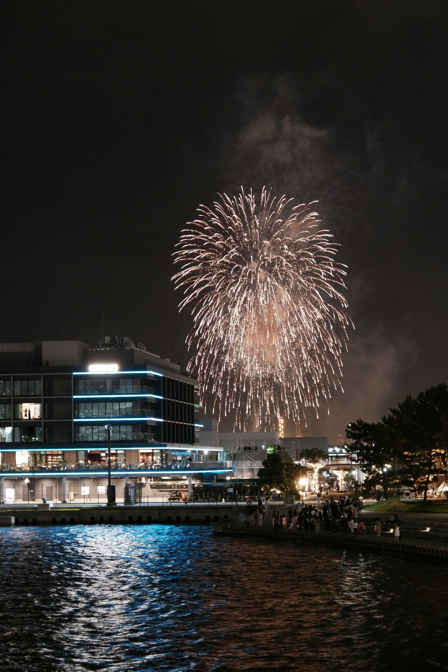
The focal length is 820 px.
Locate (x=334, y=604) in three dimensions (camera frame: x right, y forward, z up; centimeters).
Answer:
(588, 4338, -1425)

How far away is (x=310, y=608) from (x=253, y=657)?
9.76m

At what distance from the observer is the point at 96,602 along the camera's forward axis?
4731 centimetres

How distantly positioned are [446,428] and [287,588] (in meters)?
33.9

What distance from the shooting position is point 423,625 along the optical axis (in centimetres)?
3759

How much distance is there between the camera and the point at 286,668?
105 feet

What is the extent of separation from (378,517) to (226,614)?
94.7 feet

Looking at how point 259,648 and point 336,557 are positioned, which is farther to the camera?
point 336,557

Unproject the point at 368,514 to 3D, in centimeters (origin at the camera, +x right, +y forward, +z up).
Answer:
(1353, 7650, -1673)

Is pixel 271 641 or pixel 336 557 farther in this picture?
pixel 336 557

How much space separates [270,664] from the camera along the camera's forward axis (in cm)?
3262

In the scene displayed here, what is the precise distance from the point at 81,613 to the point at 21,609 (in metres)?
4.26

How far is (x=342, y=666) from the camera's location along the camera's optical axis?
32062mm

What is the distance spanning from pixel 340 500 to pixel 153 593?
30.2 meters

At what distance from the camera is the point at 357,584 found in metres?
47.9

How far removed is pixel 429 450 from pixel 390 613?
40802 millimetres

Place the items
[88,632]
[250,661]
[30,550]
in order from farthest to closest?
[30,550] → [88,632] → [250,661]

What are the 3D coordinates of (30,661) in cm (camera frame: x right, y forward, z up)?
(-826, 3491, -1389)

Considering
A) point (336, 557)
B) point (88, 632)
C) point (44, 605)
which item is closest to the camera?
point (88, 632)

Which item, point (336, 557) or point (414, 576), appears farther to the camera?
point (336, 557)

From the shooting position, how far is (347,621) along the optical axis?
129ft

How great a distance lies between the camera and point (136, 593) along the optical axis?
5003cm

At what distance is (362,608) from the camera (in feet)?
138
